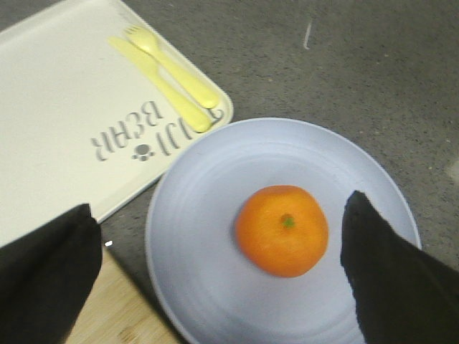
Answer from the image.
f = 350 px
Grasp planning: width of the orange seen at [282, 230]?
a) 69 mm b) 34 mm
=> a)
When you look at this photo, can you tell me which of the two, the plate seen at [208, 286] or the tray seen at [57, 93], is positioned farther away from the camera that took it?
a) the plate b) the tray
=> b)
What depth does the camera see the orange seen at [282, 230] at?
a) 73 mm b) 476 mm c) 137 mm d) 255 mm
=> d)
